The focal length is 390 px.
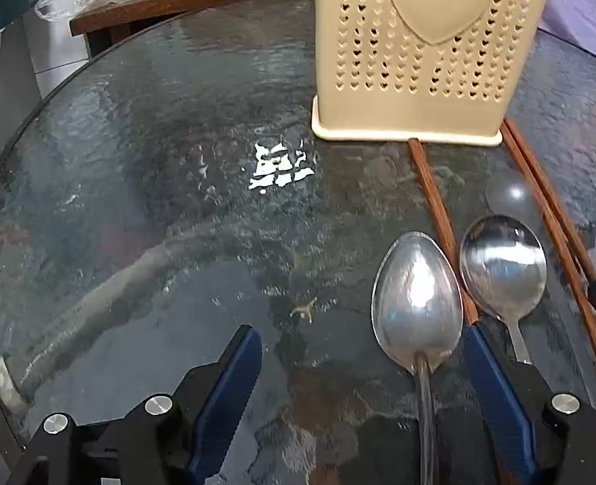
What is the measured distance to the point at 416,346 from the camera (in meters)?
0.141

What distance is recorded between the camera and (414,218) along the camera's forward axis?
7.80 inches

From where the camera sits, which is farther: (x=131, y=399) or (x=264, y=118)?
(x=264, y=118)

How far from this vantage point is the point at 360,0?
172 mm

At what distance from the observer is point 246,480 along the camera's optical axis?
119mm

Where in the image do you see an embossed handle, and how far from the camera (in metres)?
(416,296), 0.144 metres

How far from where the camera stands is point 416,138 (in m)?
0.235

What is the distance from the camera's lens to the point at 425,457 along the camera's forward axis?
0.119m

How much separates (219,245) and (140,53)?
13.18 inches

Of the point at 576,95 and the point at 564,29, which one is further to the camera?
the point at 564,29

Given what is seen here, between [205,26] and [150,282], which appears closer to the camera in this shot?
[150,282]

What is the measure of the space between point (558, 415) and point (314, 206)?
0.163 metres

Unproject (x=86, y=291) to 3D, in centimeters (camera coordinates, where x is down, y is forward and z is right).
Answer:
(2.5, 17.6, -11.0)

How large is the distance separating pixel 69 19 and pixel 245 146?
703 mm

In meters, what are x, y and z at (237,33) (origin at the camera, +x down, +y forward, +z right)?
(-0.246, 0.410, -0.081)

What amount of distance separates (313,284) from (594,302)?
0.441 feet

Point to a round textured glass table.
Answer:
(128, 183)

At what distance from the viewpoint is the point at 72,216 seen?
0.697 ft

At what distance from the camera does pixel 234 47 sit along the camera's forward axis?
377mm
